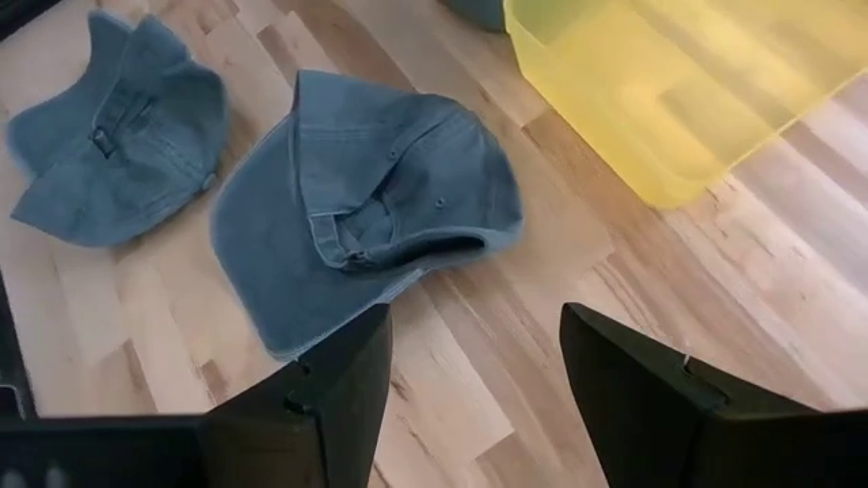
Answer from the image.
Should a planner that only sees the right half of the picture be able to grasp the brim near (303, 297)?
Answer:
no
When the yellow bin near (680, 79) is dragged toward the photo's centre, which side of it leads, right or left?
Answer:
left
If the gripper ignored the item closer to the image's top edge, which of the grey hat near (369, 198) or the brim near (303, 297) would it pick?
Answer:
the brim
